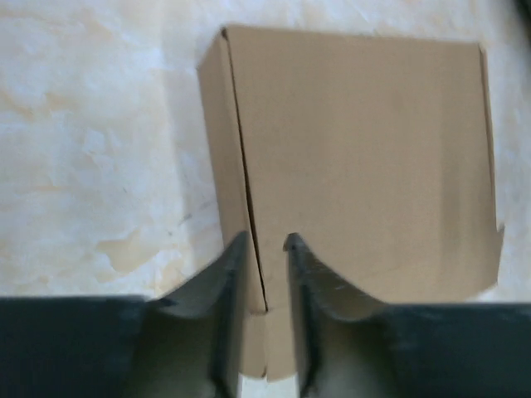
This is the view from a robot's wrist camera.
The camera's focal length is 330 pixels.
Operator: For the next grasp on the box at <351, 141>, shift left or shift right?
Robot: right
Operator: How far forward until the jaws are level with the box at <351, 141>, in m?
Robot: roughly 0.104 m
